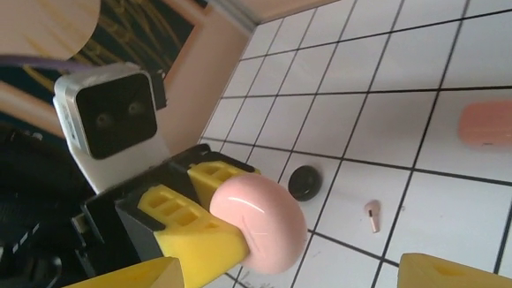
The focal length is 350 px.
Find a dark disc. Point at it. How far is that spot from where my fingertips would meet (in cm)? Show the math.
Where the fingertips would meet: at (289, 273), depth ~ 9.3 cm
Dark disc: at (304, 181), depth ~ 45.5 cm
Forward = object depth - fingertip depth = 45.5 - 9.3 = 36.2 cm
Right of the fingertips ~ 2.8 cm
Down from the fingertips ~ 1.3 cm
Distance = sqrt(forward**2 + right**2 + down**2) = sqrt(36.2**2 + 2.8**2 + 1.3**2) = 36.3 cm
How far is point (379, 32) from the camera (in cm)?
51.3
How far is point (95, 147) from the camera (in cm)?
18.1
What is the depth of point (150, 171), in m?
0.203
